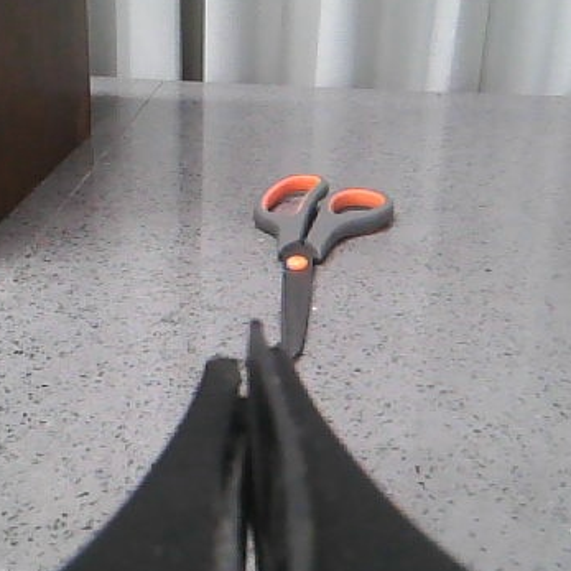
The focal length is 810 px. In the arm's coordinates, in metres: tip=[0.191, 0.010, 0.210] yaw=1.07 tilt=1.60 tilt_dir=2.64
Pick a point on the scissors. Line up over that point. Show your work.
Scissors: pixel (311, 231)
Where the gripper would land: below the image
Offset right in the image ≈ 0.033 m
Offset up in the image ≈ 0.305 m
Image right, in the arm's axes = (cos(yaw), sin(yaw)) = (cos(1.07), sin(1.07)) = (0.480, 0.877)
Image up, in the arm's axes = (-sin(yaw), cos(yaw)) = (-0.877, 0.480)
Move = offset right · image right + offset up · image up = 0.033 · (0.480, 0.877) + 0.305 · (-0.877, 0.480) = (-0.252, 0.175) m
Target = tip + move = (0.191, 0.010) + (-0.252, 0.175) = (-0.061, 0.185) m
Length of the move = √((-0.252)² + 0.175²) = 0.307 m
Lined up already (within 0.02 m)? 0.307 ≥ 0.02, so no
